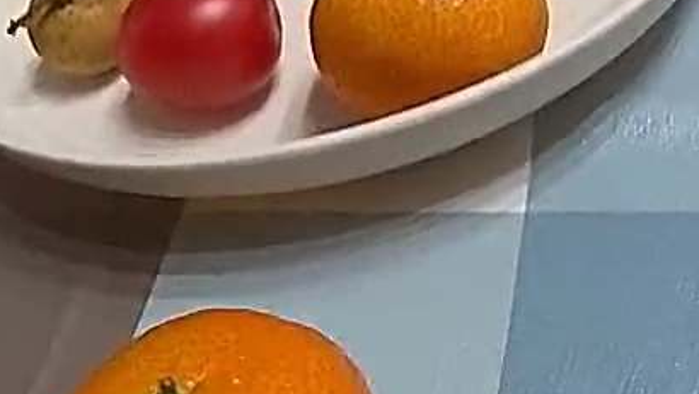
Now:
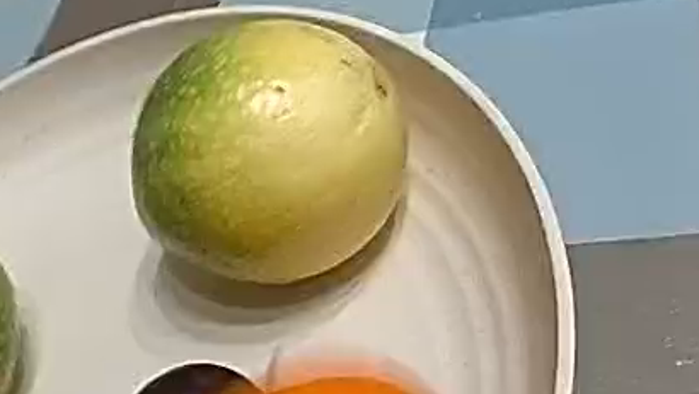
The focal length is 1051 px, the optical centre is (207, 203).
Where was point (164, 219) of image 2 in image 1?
out of view
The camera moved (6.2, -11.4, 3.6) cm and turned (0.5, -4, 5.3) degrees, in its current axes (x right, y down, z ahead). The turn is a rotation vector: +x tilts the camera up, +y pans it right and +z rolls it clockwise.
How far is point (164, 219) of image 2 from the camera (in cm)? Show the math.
Same point in image 1: out of view, so can't triangulate
Depth by eye ≈ 19.0 cm
